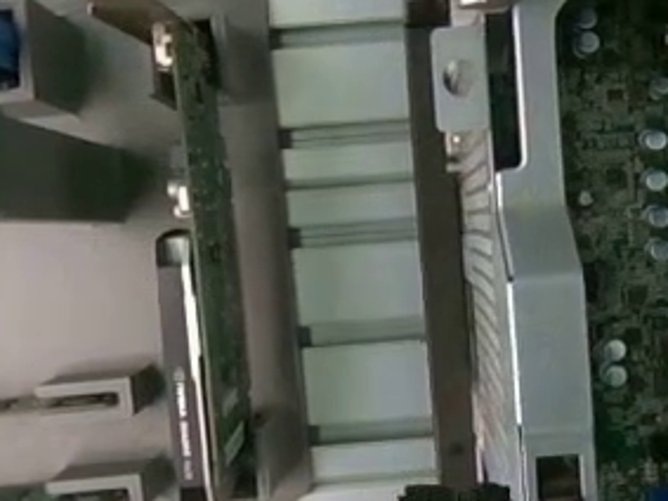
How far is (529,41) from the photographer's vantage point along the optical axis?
8.44 inches

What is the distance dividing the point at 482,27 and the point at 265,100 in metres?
0.164

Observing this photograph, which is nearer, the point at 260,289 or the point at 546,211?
the point at 546,211

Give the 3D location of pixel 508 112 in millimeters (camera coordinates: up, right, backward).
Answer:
(33, 41, -217)

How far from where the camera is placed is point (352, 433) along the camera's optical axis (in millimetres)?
372

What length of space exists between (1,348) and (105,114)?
100mm

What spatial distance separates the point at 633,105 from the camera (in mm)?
343

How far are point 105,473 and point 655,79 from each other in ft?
0.833

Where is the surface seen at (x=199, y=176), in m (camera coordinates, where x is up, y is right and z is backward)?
(0.024, -0.042, -0.301)

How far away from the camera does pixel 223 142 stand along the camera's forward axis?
13.35 inches

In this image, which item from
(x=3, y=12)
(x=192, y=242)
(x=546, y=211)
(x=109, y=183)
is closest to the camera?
(x=546, y=211)

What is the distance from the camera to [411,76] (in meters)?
0.351

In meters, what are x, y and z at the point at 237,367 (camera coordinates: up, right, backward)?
(-0.041, -0.034, -0.336)

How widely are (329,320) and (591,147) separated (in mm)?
122

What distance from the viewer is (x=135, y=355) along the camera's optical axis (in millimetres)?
370

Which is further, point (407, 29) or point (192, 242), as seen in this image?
point (407, 29)

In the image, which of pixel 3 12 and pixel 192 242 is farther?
pixel 3 12

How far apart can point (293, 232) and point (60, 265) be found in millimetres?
91

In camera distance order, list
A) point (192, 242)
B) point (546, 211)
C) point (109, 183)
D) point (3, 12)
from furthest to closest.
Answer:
point (109, 183)
point (3, 12)
point (192, 242)
point (546, 211)

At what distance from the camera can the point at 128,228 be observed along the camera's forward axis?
0.369 metres

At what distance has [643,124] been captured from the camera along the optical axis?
0.343 m

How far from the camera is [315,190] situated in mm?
372

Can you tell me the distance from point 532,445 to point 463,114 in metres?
0.077
